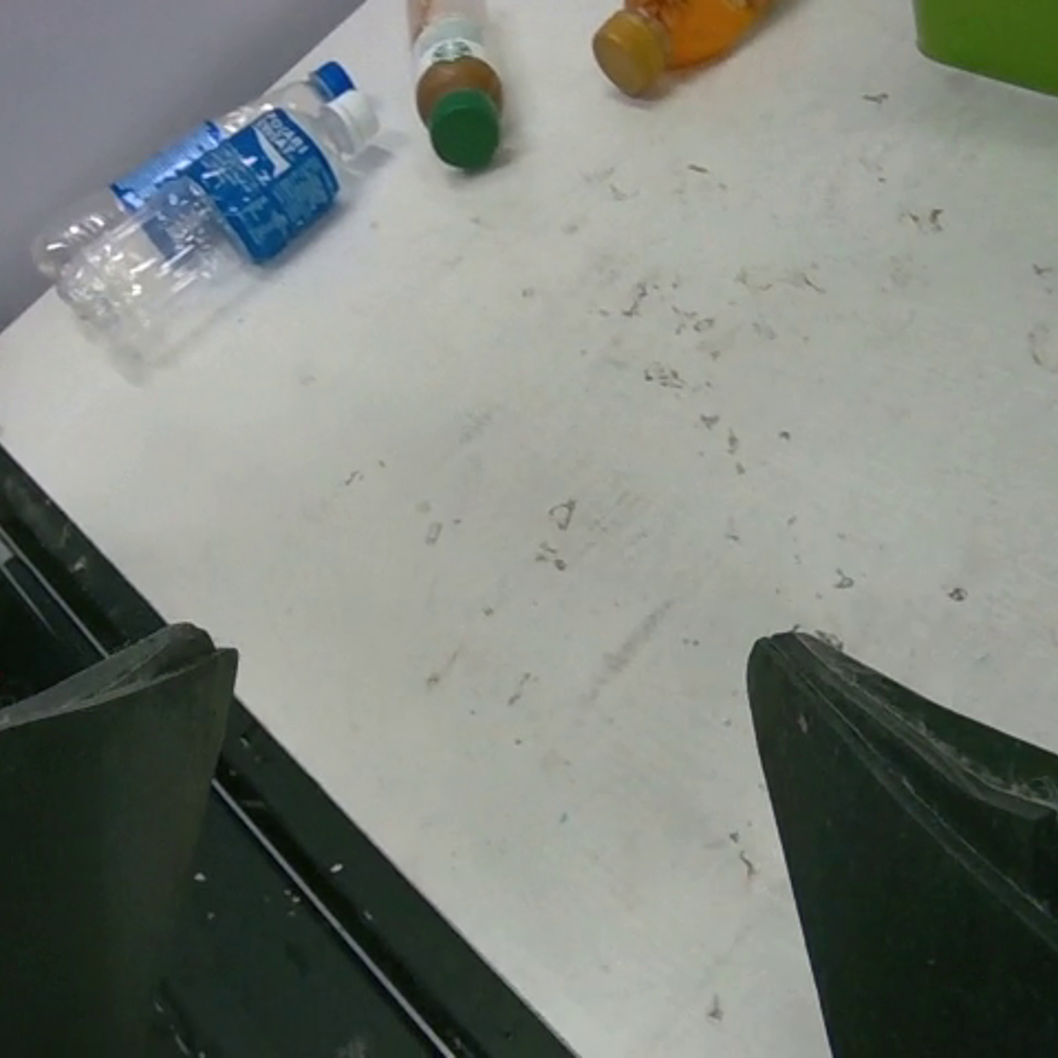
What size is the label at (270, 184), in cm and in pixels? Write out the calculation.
True span ≈ 6.6 cm
Edges: (233, 135), (305, 230)
Span in pixels = √((305 - 233)² + (230 - 135)²) = 119 px
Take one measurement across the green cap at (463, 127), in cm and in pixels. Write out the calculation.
True span ≈ 4.2 cm
Edges: (463, 89), (463, 168)
Span in pixels = 168 - 89 = 79 px
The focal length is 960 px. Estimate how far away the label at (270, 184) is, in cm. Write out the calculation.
Distance from the camera = focal length · true span / span in pixels = 960 · 6.6 / 119 = 53.2 cm
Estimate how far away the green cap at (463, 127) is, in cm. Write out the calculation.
Distance from the camera = focal length · true span / span in pixels = 960 · 4.2 / 79 = 51.0 cm
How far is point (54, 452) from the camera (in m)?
0.566
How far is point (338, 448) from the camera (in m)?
0.476
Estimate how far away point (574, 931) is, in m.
0.309
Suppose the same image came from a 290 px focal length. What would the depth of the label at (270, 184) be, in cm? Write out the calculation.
Distance from the camera = focal length · true span / span in pixels = 290 · 6.6 / 119 = 16.1 cm
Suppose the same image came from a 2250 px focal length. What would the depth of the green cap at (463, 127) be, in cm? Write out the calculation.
Distance from the camera = focal length · true span / span in pixels = 2250 · 4.2 / 79 = 119.6 cm
